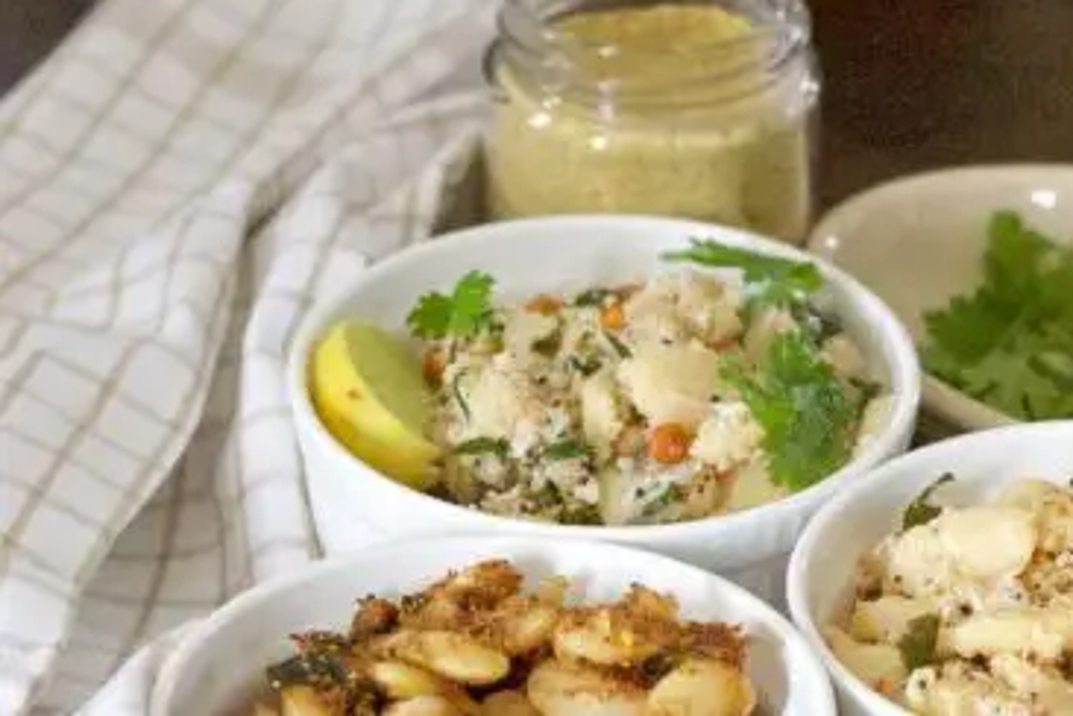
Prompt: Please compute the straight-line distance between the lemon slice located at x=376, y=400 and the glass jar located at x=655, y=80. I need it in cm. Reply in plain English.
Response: The glass jar located at x=655, y=80 lies at a distance from the lemon slice located at x=376, y=400 of about 9.4 cm.

